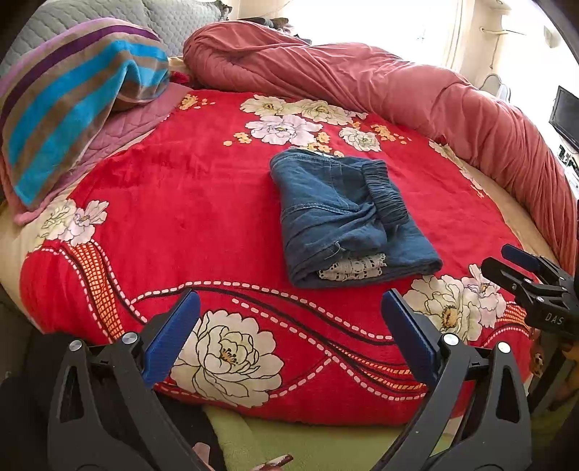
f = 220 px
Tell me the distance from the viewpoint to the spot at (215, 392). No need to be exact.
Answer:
14 centimeters.
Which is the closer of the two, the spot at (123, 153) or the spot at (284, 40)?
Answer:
The spot at (123, 153).
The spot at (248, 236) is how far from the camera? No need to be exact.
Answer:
23 centimeters.
